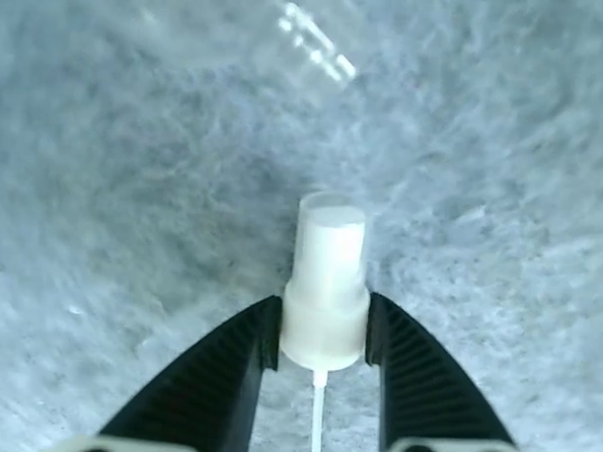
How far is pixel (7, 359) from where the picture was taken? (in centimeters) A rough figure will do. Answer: It's about 17 cm away.
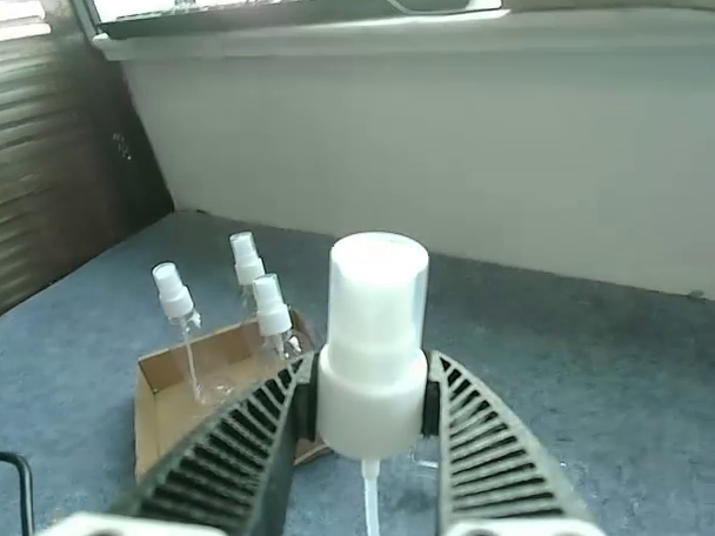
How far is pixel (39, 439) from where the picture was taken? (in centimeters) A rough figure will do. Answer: It's about 48 cm away.
